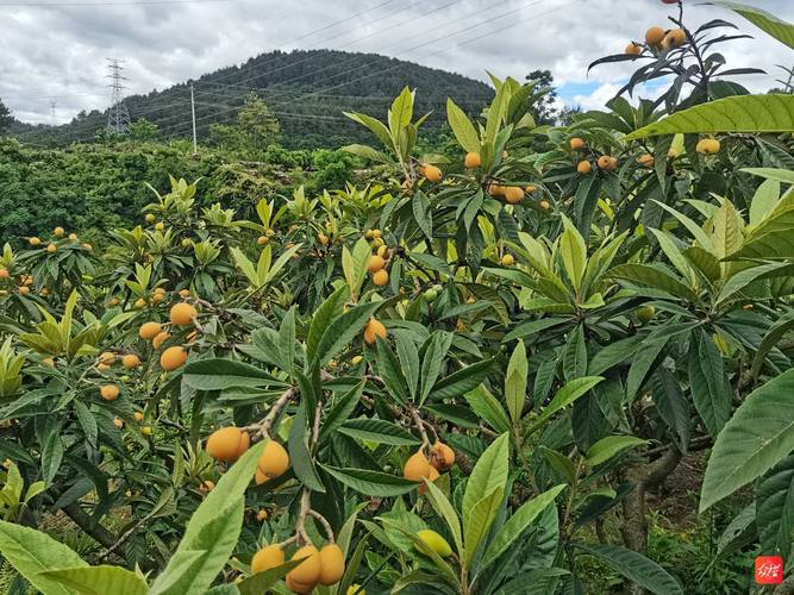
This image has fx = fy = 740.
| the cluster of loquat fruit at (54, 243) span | 0.24 m. |
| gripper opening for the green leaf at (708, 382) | 0.07 m. |
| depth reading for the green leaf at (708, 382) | 1.39 m. |
